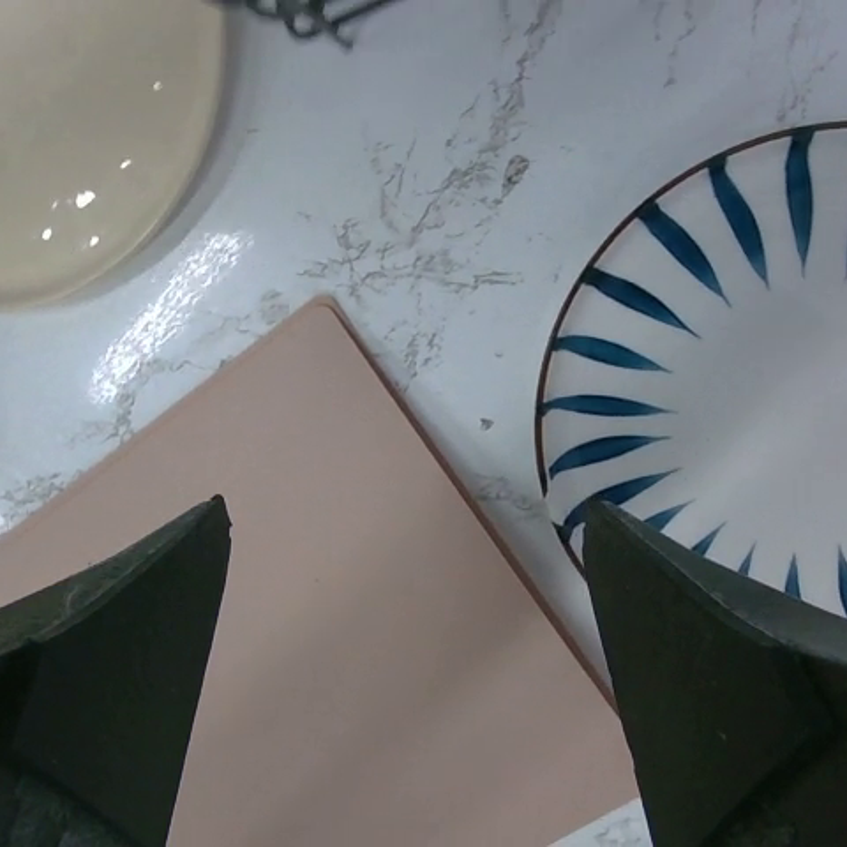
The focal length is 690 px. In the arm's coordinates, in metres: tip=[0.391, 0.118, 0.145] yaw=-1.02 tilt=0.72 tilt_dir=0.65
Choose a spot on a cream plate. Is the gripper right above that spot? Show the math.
Cream plate: pixel (30, 136)
Spot straight below the gripper: (436, 429)
Gap right in the picture ≈ -0.159 m
Gap up in the picture ≈ 0.117 m
Picture right, in the arm's axes = (cos(yaw), sin(yaw)) = (cos(-1.02), sin(-1.02)) = (0.523, -0.852)
Picture up, in the arm's axes = (-sin(yaw), cos(yaw)) = (0.852, 0.523)
Move = gap right · picture right + gap up · picture up = -0.159 · (0.523, -0.852) + 0.117 · (0.852, 0.523) = (0.017, 0.197) m
New position = tip + move = (0.391, 0.118) + (0.017, 0.197) = (0.408, 0.315) m
Length of the move = √(0.017² + 0.197²) = 0.198 m
Lined up (within 0.02 m)? 0.198 ≥ 0.02, so no
